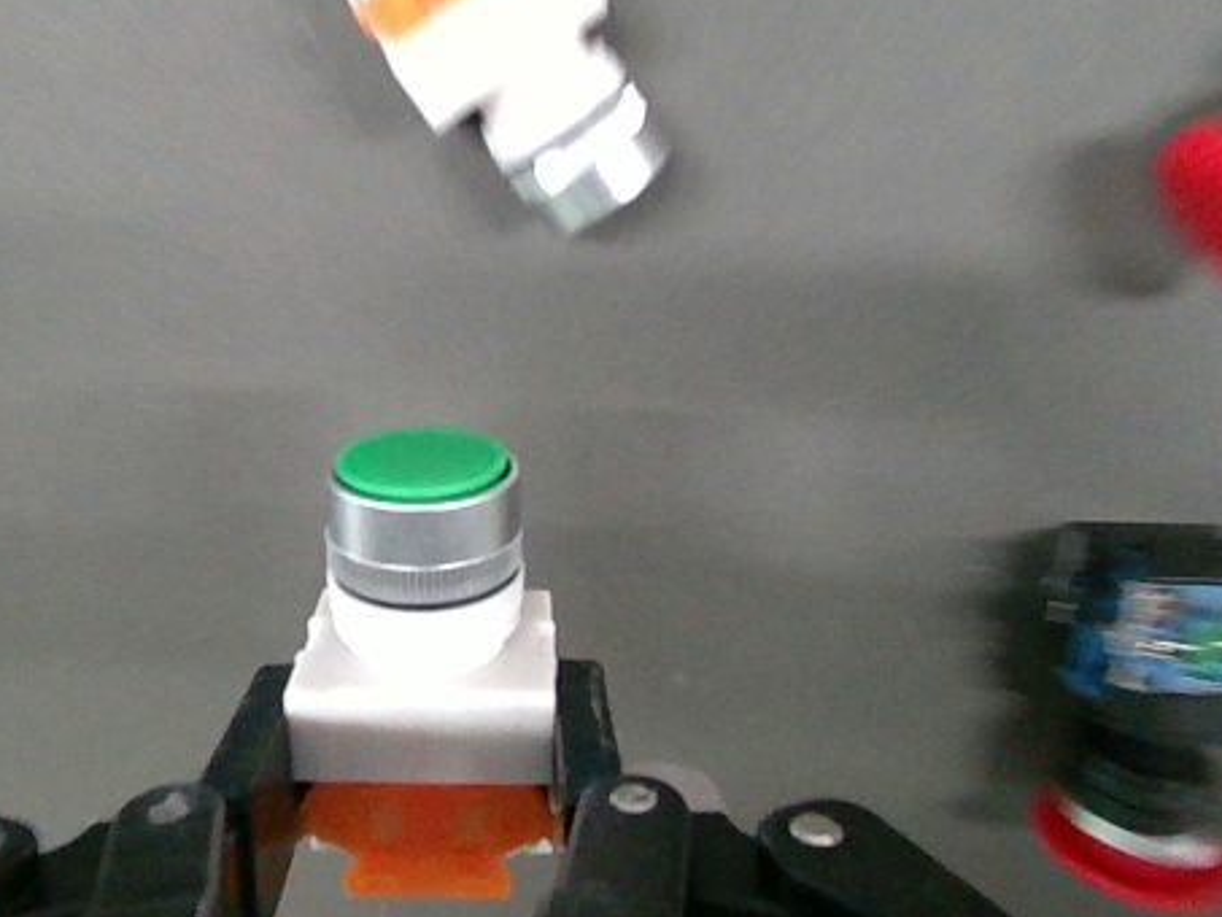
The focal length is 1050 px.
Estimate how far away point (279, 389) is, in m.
0.224
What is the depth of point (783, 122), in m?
0.203
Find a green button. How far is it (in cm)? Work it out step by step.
Position in the image: (414, 467)
Opposite edges: (335, 465), (508, 465)
Size in the image = 508 - 335 = 173 px
Physical size ≈ 2.4 cm
Depth = focal length × physical size / size in the image = 1050 × 2.4 / 173 = 14.6 cm
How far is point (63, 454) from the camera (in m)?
0.231
